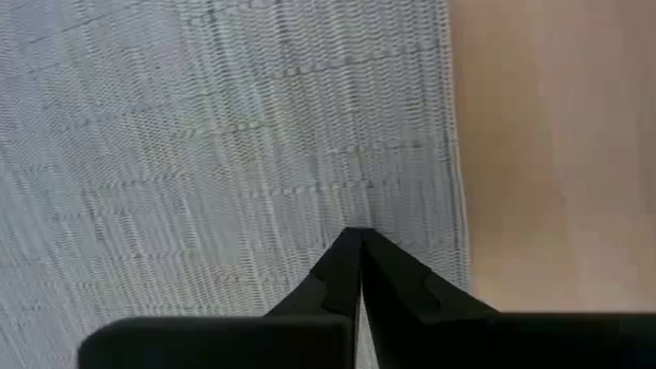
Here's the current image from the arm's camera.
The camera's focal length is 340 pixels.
Which is at less depth: point (52, 349) or point (156, 62)? Answer in a sentence.
That would be point (156, 62).

Which is at less depth: point (101, 282) or point (60, 349)? Answer in a sentence.
That would be point (101, 282).

Which is at less depth: point (210, 272) or point (439, 210)? Answer in a sentence.
That would be point (439, 210).

Point (35, 164) is how far from the camera (millimetres)? Answer in a sentence.
It's 132 mm away.

distance from point (101, 282) to point (35, 164) (millimetres)? Tell me briefly.
Around 54 mm, point to point.

